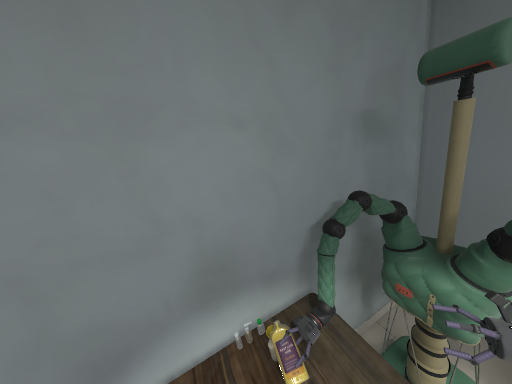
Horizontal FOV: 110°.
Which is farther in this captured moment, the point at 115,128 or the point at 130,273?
the point at 130,273

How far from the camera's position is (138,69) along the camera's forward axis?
1.917 ft

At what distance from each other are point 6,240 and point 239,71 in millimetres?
931

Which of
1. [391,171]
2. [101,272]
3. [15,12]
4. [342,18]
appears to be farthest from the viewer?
[391,171]

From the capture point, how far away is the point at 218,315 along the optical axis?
35.20 inches

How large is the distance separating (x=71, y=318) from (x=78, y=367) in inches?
8.41

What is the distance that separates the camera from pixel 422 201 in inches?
58.49

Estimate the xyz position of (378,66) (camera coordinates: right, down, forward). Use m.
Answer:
(0.705, -0.722, 1.038)

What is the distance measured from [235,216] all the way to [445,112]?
5.139ft

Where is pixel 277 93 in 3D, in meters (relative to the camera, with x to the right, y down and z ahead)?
(0.096, -0.439, 0.805)

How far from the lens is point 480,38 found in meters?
0.504

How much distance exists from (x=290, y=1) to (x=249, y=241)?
106.1cm

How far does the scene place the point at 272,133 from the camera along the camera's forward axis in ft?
2.729

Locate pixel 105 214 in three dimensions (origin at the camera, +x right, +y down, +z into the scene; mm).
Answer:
(-517, 77, 620)

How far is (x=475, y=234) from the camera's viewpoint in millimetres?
1262

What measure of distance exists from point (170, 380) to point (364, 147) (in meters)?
1.604

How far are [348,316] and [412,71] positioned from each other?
179.8cm

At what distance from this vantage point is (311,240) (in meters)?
1.074

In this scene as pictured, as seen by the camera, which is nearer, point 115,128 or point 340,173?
point 115,128

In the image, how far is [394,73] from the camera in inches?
43.59

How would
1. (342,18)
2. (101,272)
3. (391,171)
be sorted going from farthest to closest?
(391,171)
(342,18)
(101,272)

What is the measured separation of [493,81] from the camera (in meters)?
1.014

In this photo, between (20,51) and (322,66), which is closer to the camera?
(20,51)
